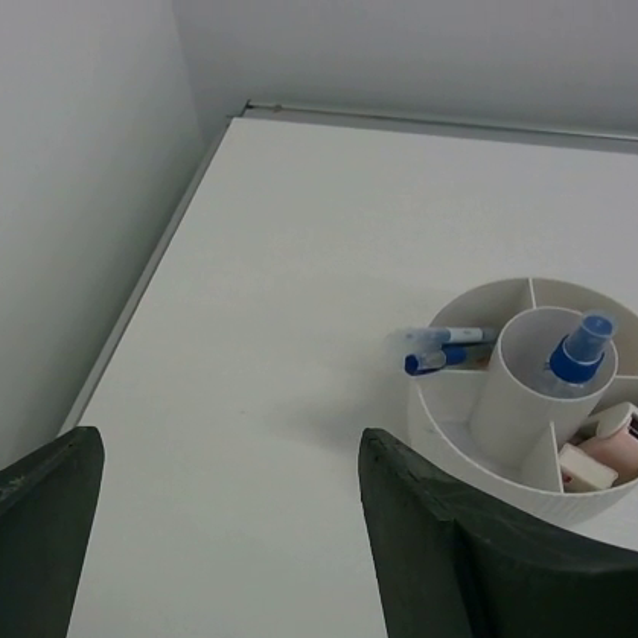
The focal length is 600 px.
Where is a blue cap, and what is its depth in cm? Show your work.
Position in the image: (576, 358)
Endpoints: (565, 336), (602, 357)
Apparent size = √((602 - 565)² + (357 - 336)²) = 43 px
Real size ≈ 2.1 cm
Depth = focal length × real size / apparent size = 600 × 2.1 / 43 = 29.3 cm
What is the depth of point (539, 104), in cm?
60.7
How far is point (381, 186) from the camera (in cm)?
56.5
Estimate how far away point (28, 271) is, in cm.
51.4
